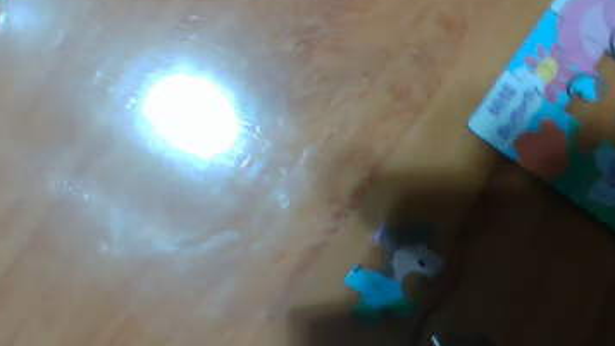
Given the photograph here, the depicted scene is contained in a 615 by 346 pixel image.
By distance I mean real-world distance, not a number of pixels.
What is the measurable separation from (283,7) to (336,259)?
0.107m

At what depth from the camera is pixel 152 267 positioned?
32.2 cm

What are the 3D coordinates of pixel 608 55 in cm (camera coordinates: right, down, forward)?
(12.8, -5.0, 32.8)

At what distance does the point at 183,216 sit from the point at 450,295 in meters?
0.117

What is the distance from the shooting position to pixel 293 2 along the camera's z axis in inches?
12.70

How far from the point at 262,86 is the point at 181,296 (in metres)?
0.093

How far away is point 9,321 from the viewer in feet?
1.051

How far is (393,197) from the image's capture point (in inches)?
12.84

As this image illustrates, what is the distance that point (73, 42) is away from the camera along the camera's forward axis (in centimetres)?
31.9

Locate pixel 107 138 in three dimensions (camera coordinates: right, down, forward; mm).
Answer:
(-82, -14, 321)

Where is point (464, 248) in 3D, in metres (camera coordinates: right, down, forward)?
(0.066, 0.032, 0.328)

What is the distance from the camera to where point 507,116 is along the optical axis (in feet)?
1.067

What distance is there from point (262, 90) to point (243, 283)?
0.264 ft

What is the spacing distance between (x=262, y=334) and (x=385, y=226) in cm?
6.8

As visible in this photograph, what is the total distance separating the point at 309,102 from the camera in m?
0.324

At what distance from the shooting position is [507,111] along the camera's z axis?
325 millimetres

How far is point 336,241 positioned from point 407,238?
30 mm

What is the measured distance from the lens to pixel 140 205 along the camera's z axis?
12.66 inches
